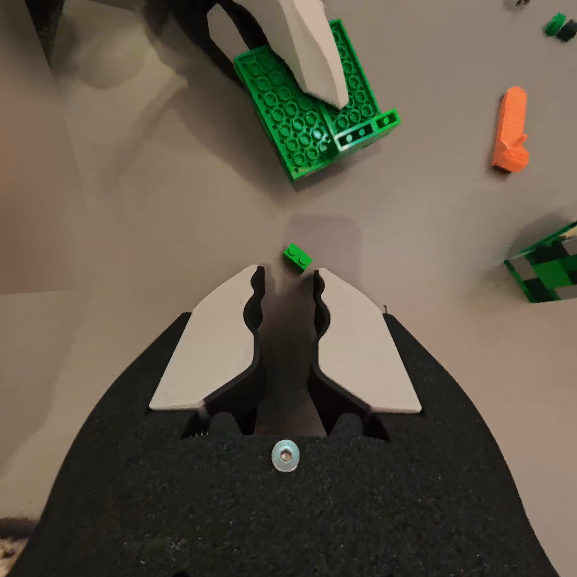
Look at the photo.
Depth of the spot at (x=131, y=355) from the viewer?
0.133 m.
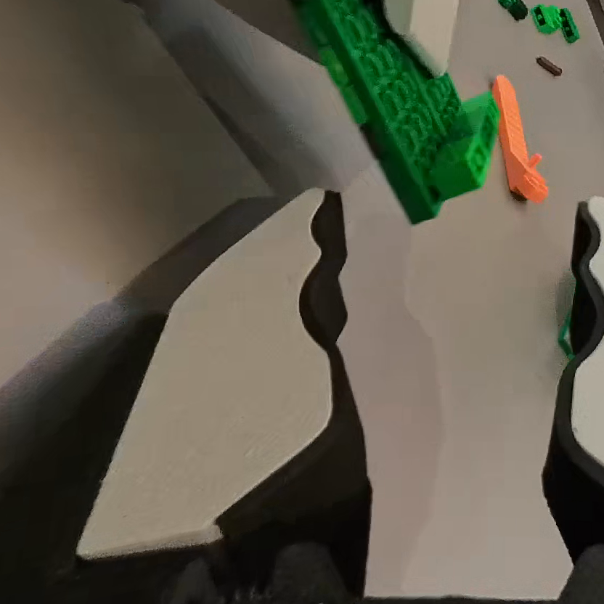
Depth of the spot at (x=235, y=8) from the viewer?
0.132 m.
